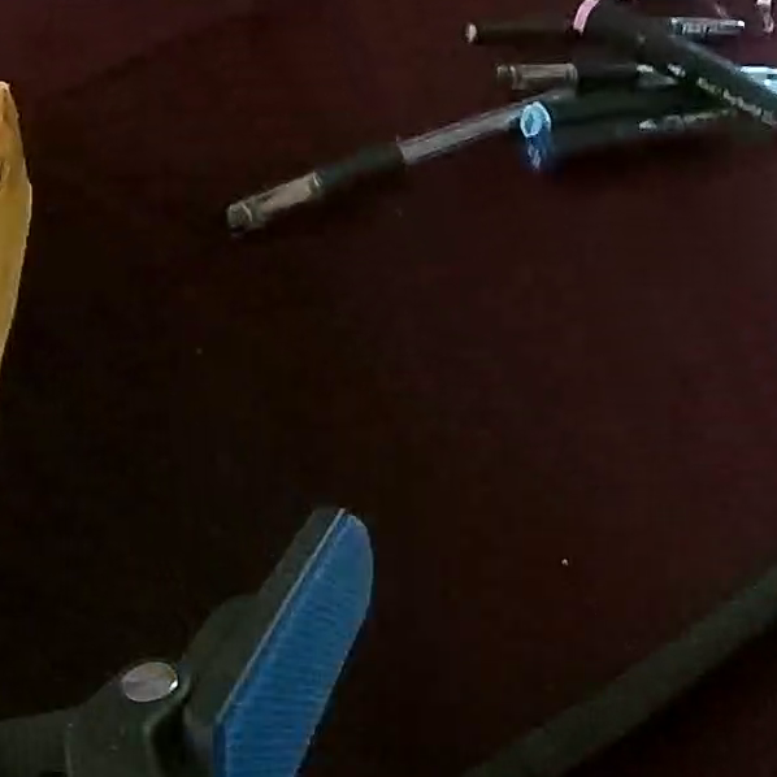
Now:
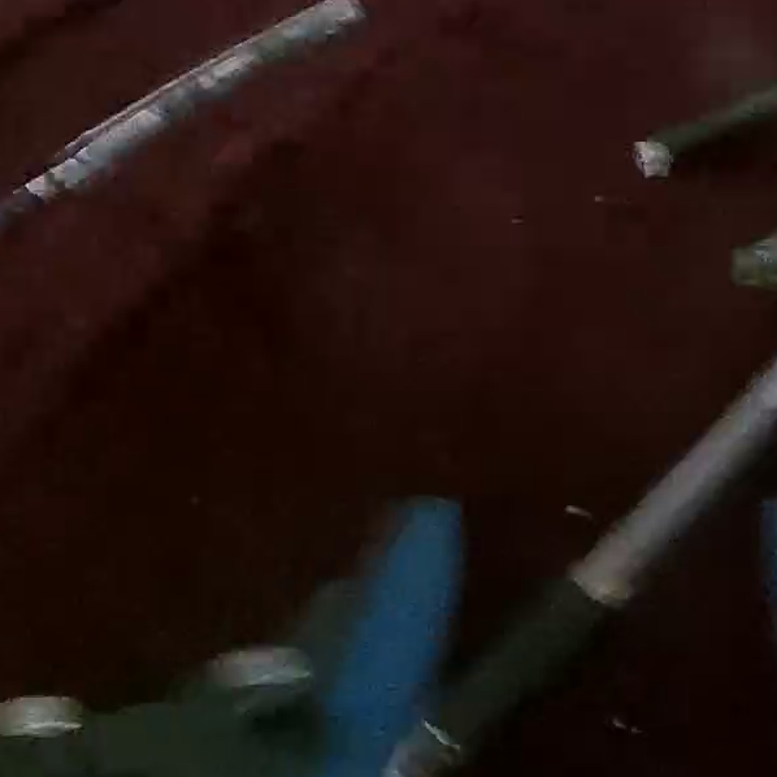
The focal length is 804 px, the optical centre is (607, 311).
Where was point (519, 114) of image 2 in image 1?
[414, 5]
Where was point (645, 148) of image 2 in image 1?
[471, 28]
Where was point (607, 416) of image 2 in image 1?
[422, 109]
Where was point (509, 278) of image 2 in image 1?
[393, 58]
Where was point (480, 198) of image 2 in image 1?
[387, 29]
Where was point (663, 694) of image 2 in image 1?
[419, 200]
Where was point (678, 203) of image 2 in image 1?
[479, 52]
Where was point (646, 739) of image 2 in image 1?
[407, 213]
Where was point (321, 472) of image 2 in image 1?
[286, 100]
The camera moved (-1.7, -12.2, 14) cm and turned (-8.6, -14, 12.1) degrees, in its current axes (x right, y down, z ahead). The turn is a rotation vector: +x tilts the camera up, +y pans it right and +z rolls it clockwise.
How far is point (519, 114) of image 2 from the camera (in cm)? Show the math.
In image 1: (414, 5)
Lens distortion: too large to triangulate
Depth by eye ≈ 16.7 cm
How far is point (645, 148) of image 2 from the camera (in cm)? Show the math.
In image 1: (471, 28)
Lens distortion: too large to triangulate
Depth by eye ≈ 15.6 cm
